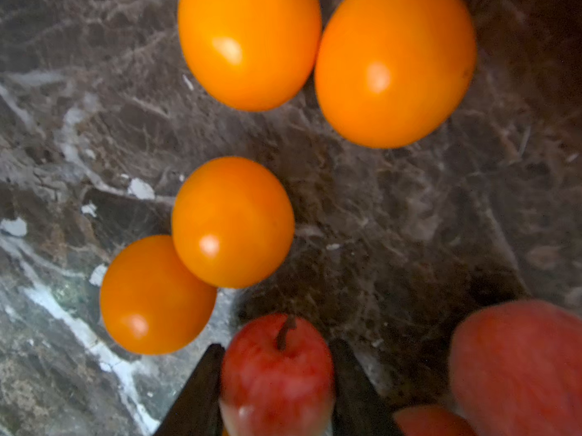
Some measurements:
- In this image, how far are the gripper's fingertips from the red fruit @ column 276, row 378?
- around 2 cm
